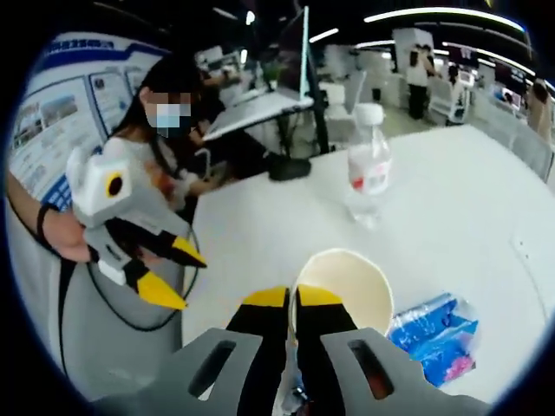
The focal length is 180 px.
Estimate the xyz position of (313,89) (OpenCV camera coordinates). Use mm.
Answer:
(81, -333, 462)

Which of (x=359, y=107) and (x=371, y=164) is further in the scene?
(x=371, y=164)

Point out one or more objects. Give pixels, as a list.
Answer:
- paper cup (342, 291)

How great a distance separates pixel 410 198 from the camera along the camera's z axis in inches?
11.11

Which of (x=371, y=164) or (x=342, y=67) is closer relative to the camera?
(x=371, y=164)

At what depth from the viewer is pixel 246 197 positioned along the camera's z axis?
0.39 m

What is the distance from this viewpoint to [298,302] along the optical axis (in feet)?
0.27

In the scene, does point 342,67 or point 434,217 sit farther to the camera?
point 342,67

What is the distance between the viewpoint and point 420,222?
23.9 centimetres

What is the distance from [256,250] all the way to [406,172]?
0.34m

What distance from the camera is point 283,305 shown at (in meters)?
0.08

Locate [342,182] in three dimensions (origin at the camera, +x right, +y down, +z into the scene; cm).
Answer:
(11.5, -4.2, 35.7)

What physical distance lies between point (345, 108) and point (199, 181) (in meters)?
1.33

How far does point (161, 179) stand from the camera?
48.7 centimetres

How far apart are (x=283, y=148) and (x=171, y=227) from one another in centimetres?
142.7

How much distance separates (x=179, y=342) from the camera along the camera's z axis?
0.611 ft

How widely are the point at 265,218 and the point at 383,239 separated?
202 mm

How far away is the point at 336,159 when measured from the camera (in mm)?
429
